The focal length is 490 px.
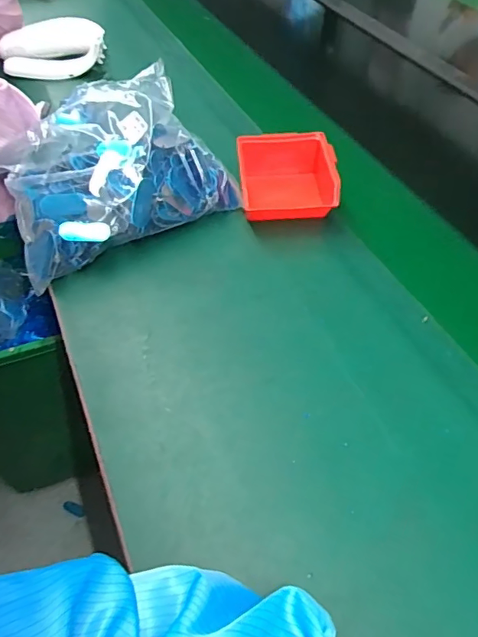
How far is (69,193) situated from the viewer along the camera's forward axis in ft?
1.910

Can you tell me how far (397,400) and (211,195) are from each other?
1.129 ft

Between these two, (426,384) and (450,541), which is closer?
(450,541)

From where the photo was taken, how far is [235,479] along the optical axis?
0.446 meters

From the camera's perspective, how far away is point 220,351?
1.742 ft

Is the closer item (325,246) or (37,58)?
(325,246)

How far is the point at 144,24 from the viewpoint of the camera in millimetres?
1101

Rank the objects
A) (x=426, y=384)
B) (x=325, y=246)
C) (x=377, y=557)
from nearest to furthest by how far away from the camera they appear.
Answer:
(x=377, y=557) < (x=426, y=384) < (x=325, y=246)

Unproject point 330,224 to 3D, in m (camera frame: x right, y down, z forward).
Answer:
(0.122, -0.125, 0.656)

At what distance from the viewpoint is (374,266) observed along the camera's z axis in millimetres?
601

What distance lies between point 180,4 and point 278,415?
1.119 meters

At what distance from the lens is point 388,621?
38.4 centimetres

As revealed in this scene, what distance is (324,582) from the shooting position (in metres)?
0.395

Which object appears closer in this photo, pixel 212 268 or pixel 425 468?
pixel 425 468

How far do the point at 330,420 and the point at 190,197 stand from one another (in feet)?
1.080

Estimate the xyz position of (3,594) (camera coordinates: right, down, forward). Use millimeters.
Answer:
(-125, 147, 261)

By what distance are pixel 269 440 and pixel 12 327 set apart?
634mm

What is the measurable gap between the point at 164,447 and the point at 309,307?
0.225 meters

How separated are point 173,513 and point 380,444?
7.81 inches

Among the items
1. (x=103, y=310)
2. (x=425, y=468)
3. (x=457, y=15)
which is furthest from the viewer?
(x=457, y=15)

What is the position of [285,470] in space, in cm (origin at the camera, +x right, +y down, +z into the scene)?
(4.2, 13.7, 45.1)

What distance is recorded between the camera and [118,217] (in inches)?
23.23

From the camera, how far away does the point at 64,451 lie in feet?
3.975
